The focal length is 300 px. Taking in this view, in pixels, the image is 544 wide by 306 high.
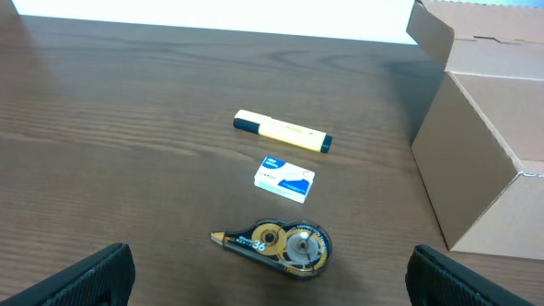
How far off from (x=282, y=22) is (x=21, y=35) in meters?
0.472

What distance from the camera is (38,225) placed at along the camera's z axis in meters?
0.252

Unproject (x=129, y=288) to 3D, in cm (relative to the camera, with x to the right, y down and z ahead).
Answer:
(-4.6, 4.3, 9.4)

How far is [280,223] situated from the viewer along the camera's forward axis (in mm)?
256

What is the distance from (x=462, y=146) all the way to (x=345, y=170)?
0.110 metres

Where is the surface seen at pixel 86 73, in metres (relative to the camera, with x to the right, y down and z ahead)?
(-0.278, -0.119, 0.441)

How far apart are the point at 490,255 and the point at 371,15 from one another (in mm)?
450

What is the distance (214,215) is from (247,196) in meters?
0.036

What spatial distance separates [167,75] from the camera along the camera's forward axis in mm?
448

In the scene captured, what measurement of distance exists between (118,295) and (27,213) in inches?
9.71

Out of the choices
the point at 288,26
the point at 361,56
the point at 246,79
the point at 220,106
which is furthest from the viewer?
the point at 288,26

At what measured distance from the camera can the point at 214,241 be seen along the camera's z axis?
0.826 feet

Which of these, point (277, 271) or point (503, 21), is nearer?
point (277, 271)

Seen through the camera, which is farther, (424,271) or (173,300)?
(173,300)

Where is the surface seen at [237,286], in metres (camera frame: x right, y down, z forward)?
(-0.027, 0.101, 0.225)

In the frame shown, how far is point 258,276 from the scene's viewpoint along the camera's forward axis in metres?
0.232

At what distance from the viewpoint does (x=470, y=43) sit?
36.2 centimetres

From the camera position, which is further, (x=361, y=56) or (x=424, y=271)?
(x=361, y=56)

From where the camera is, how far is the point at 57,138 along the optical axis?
13.12 inches

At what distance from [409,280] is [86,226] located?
0.854 ft

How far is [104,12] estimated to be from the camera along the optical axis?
58.3 cm

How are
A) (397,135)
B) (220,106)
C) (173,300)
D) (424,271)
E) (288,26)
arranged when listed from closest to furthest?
(424,271), (173,300), (397,135), (220,106), (288,26)

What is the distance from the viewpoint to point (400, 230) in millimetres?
270
